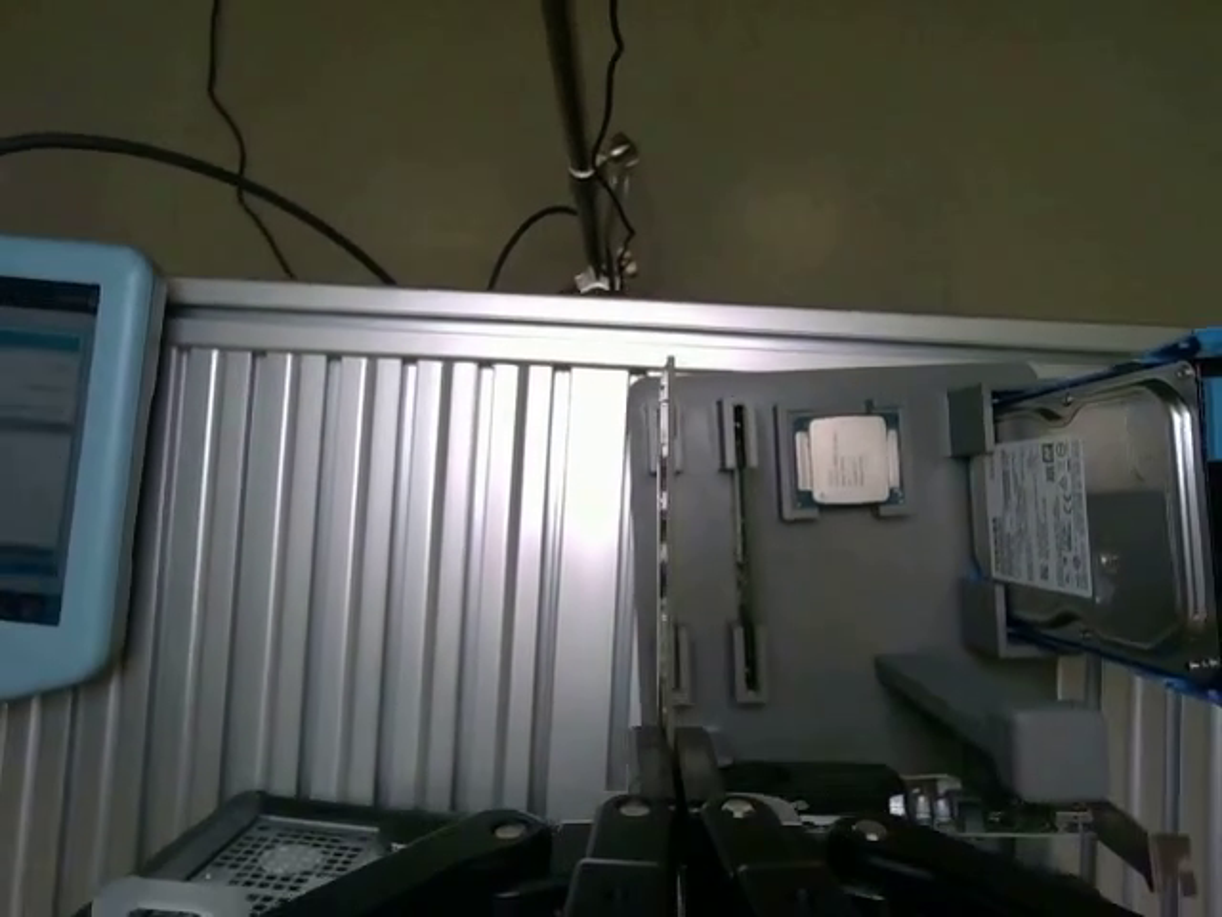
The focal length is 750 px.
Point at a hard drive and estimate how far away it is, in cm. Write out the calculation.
Pixel: (1081, 528)
Edge pixels: (1084, 378), (1100, 653)
Size in the image = √((1100 − 1084)² + (653 − 378)²) = 275 px
Real size ≈ 10.2 cm
Depth = focal length × real size / size in the image = 750 × 10.2 / 275 = 27.8 cm
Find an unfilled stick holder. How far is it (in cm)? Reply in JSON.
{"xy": [688, 665], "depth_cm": 36.6}
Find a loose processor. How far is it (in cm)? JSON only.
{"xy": [848, 459], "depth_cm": 36.3}
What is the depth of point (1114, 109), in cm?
124.0
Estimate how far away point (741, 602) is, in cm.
37.1
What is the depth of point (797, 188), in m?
1.24
